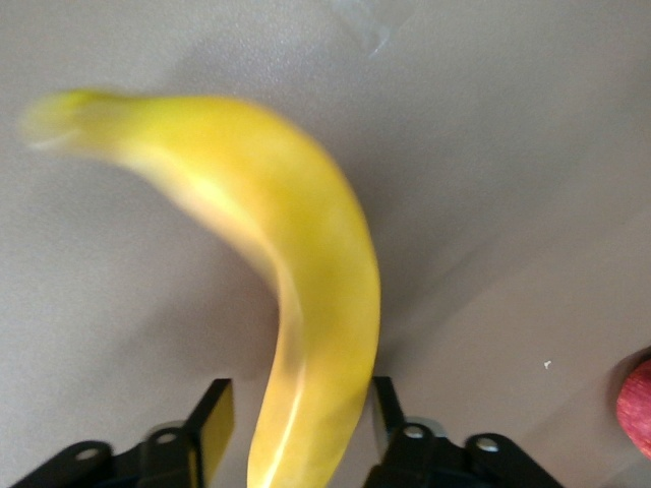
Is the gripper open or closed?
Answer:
The gripper is open, with its two jaws apart.
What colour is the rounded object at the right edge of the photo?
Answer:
Red
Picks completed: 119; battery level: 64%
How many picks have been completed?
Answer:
119 picks
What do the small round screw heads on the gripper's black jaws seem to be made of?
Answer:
Metal
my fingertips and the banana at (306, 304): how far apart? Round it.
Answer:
6 cm
